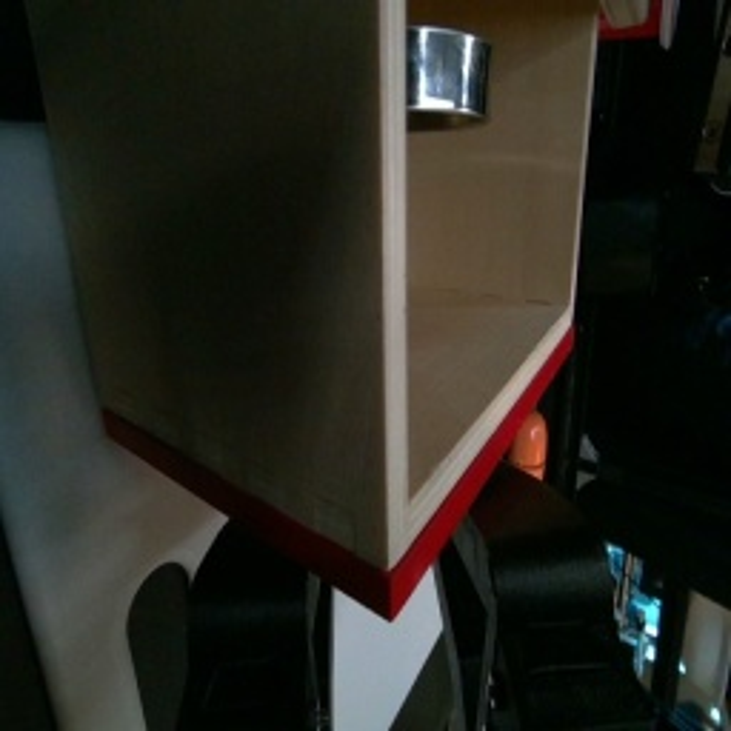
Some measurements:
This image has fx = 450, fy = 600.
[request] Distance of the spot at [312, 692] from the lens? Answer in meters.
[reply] 0.071 m
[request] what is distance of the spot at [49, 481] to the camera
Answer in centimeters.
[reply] 9.9 cm
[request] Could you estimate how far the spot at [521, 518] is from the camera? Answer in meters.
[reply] 0.080 m
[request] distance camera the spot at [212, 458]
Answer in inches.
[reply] 3.2 in
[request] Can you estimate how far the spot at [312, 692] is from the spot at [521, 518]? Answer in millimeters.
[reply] 42 mm
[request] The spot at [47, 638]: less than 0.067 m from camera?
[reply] no
